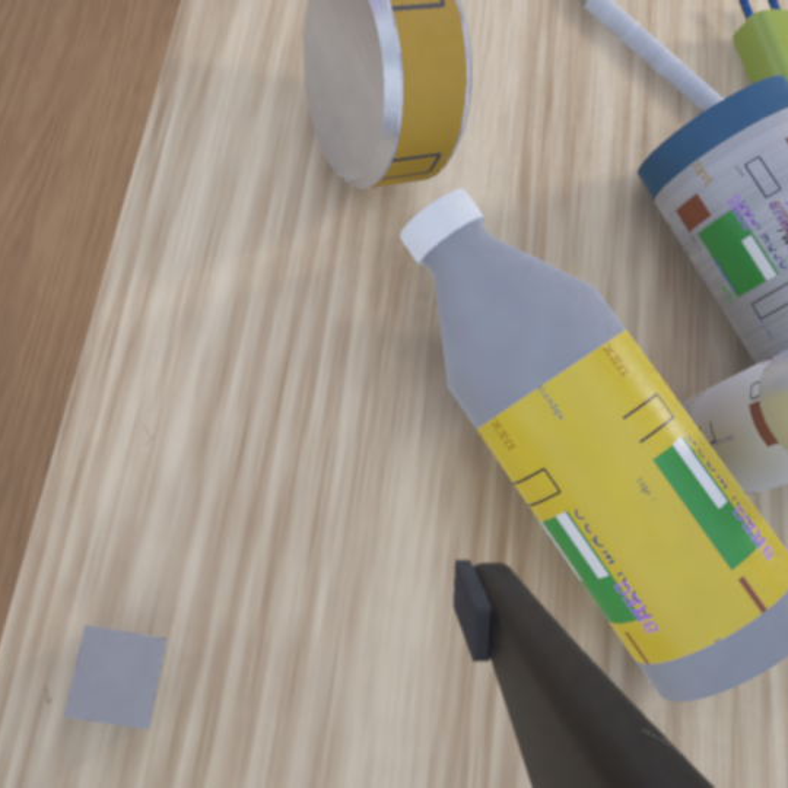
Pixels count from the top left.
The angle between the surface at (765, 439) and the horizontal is 90°.
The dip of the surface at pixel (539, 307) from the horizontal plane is 30°.
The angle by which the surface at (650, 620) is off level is 70°.
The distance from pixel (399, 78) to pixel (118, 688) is 8.5in.
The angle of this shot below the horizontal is 63°.
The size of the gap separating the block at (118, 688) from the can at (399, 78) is 7.1in.
